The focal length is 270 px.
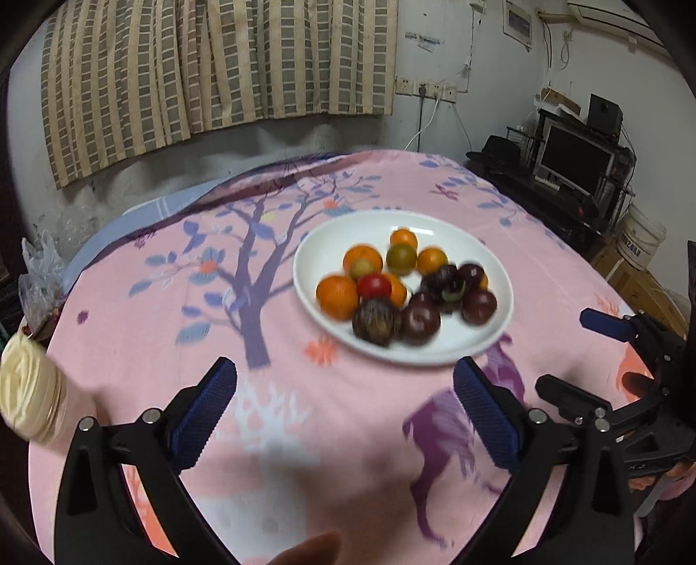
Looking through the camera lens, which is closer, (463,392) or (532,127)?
(463,392)

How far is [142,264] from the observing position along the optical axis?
328 millimetres

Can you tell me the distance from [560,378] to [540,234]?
31.4cm

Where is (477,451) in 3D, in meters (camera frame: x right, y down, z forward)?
(0.111, 0.139, 0.172)

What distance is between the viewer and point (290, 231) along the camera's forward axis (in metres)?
0.40

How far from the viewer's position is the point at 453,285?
264 mm

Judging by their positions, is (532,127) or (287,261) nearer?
(287,261)

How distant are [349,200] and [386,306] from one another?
29.7 cm

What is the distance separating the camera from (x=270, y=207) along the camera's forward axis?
1.432 feet

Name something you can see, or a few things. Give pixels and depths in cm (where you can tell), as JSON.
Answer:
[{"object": "pale jar lid", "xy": [26, 387]}, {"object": "red tomato", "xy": [373, 286], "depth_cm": 23.5}, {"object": "white plate", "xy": [331, 244], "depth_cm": 34.6}]

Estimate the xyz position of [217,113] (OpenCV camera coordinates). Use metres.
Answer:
(-0.439, -0.599, 0.710)

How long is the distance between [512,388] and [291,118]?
1077 mm

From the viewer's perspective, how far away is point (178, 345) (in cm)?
23.8

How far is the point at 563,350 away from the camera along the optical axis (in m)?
0.24

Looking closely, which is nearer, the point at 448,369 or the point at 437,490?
the point at 437,490

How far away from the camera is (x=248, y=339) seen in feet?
0.83

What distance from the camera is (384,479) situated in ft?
0.53

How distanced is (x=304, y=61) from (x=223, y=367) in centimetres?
100.6
